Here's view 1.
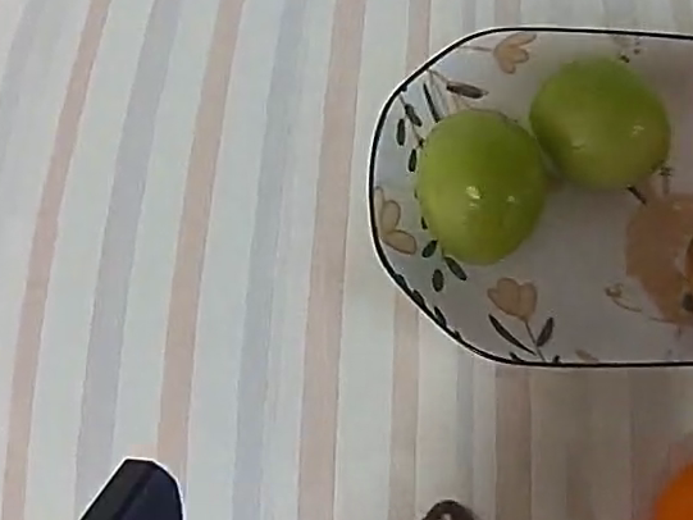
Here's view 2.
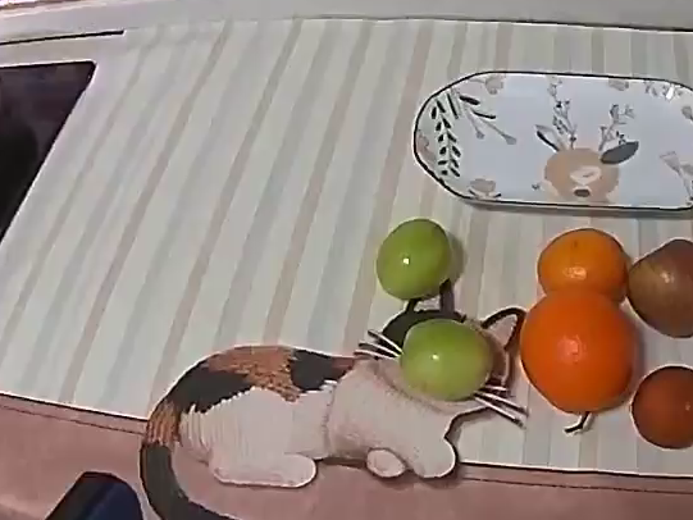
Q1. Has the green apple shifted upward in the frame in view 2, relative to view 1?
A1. No

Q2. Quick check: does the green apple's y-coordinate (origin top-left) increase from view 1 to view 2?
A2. Yes

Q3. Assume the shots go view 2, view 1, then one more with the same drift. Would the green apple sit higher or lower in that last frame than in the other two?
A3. Higher

